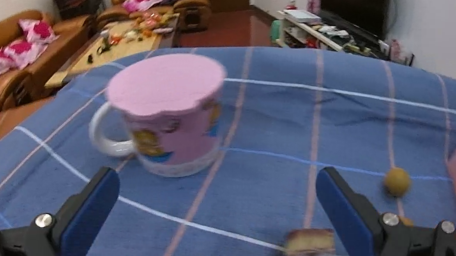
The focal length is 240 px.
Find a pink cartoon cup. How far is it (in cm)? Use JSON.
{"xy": [165, 97], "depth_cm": 17.2}
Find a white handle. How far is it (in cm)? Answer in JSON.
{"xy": [116, 148], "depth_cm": 21.7}
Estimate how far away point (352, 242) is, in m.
0.065
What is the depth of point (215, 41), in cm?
280.3
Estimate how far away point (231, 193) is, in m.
0.188
